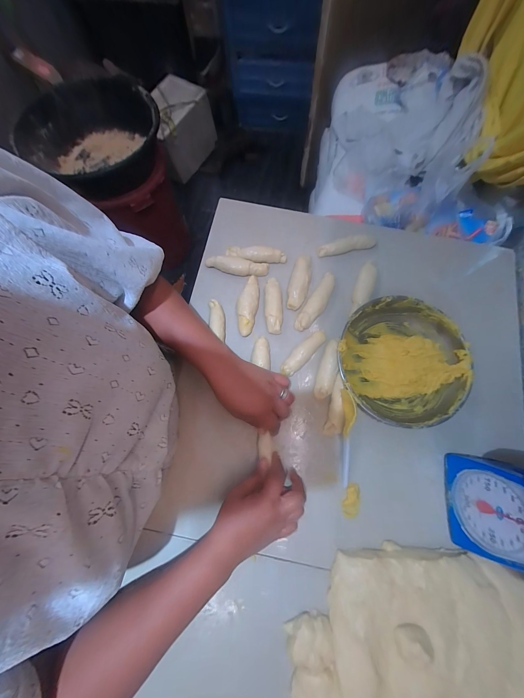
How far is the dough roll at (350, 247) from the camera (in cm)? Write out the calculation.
Opposite edges: (317, 251), (375, 240)
Actual size ≈ 11.2 cm
Size in pixels = √((375 - 317)² + (251 - 240)²) = 59 px
Focal length ≈ 240 px
Depth = focal length × actual size / size in pixels = 240 × 11.2 / 59 = 45.6 cm
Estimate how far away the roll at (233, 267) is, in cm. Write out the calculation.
Opposite edges: (206, 259), (267, 273)
Actual size ≈ 11.8 cm
Size in pixels = √((267 - 206)² + (273 - 259)²) = 63 px
Depth = focal length × actual size / size in pixels = 240 × 11.8 / 63 = 45.0 cm
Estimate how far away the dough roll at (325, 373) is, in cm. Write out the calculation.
Opposite edges: (336, 339), (320, 399)
Actual size ≈ 10.3 cm
Size in pixels = √((336 - 320)² + (399 - 339)²) = 62 px
Depth = focal length × actual size / size in pixels = 240 × 10.3 / 62 = 39.9 cm
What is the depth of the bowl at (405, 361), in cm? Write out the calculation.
Opposite edges: (338, 361), (472, 361)
Actual size ≈ 22.2 cm
Size in pixels = 472 - 338 = 134 px
Depth = focal length × actual size / size in pixels = 240 × 22.2 / 134 = 39.8 cm
